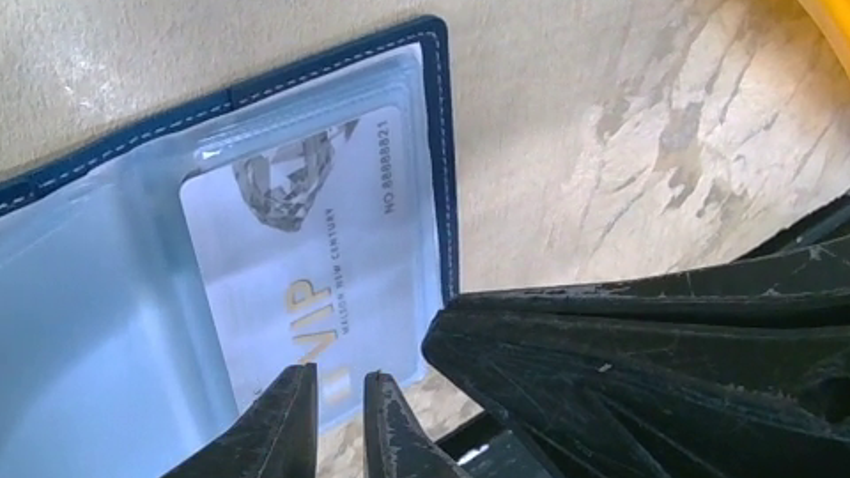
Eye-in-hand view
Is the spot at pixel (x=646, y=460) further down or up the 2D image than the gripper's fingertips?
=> Down.
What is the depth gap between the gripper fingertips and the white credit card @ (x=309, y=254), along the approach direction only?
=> 41 mm.
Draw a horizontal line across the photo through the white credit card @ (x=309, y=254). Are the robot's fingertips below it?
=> Yes.
